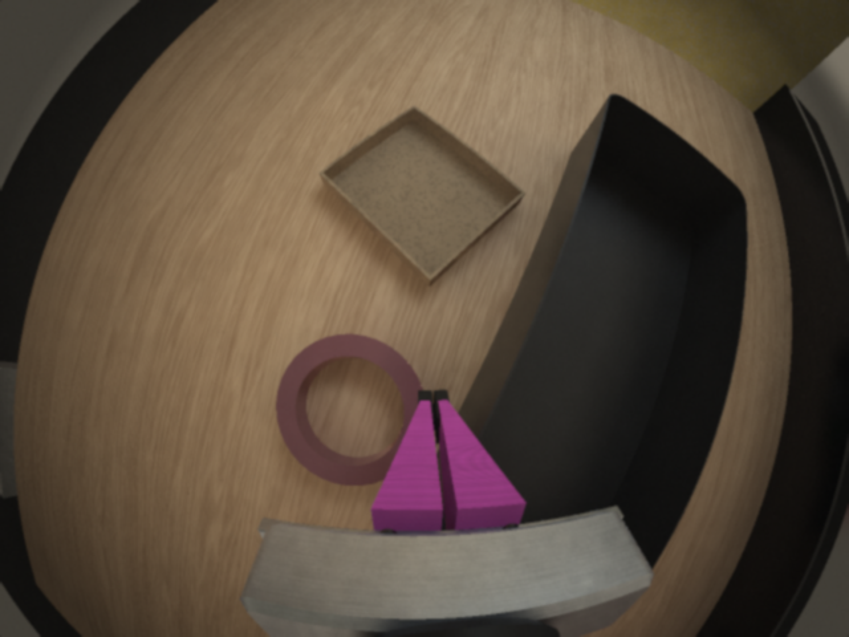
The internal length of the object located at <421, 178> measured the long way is 12.5 cm.
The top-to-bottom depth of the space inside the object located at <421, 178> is 1.7 cm.
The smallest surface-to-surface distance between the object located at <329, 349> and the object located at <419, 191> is 5.4 cm.
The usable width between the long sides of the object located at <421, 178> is 10.3 cm.
